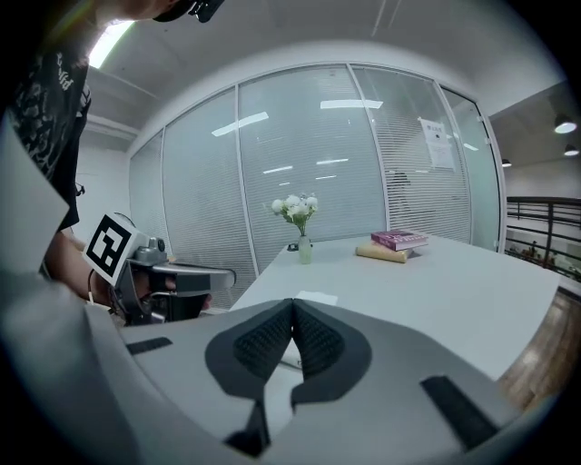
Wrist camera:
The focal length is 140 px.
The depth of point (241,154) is 104.6 cm.
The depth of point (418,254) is 45.9 cm.
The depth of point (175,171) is 117.4 cm.
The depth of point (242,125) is 100.6 cm.
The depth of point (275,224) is 108.7 cm.
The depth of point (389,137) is 85.1 cm.
